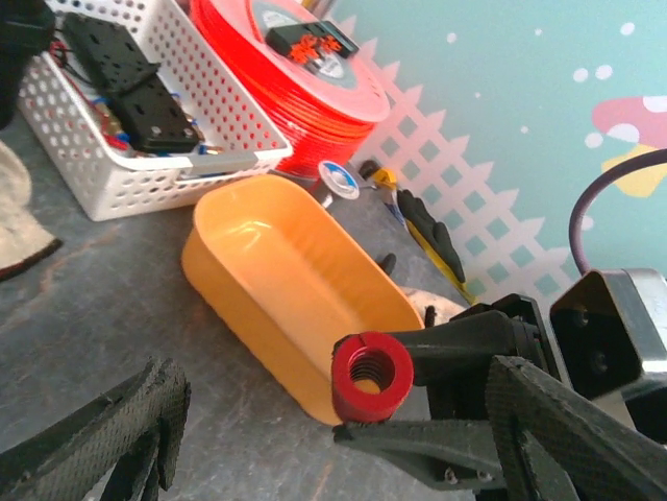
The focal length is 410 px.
pixel <281, 97> depth from viewpoint: 48.3 cm.
depth of pixel <301, 436>: 33.8 cm.
depth of pixel <528, 267>: 68.3 cm.
distance camera to pixel <249, 453>: 30.4 cm.
3D distance between pixel <249, 453> and pixel <550, 190>: 57.6 cm.
d(pixel <301, 436>, pixel <589, 73>): 60.7 cm.
more distant of pixel <317, 336> / pixel <550, 190>: Pixel <550, 190>.
